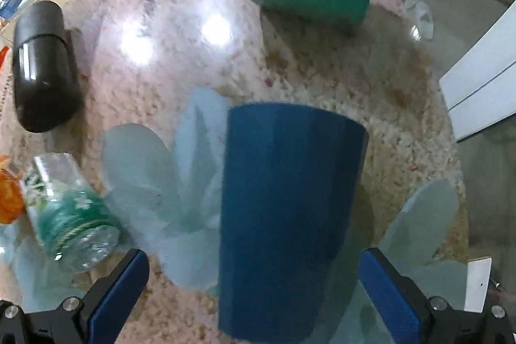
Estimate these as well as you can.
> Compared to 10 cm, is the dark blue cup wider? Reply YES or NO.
NO.
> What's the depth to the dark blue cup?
9.9 cm.
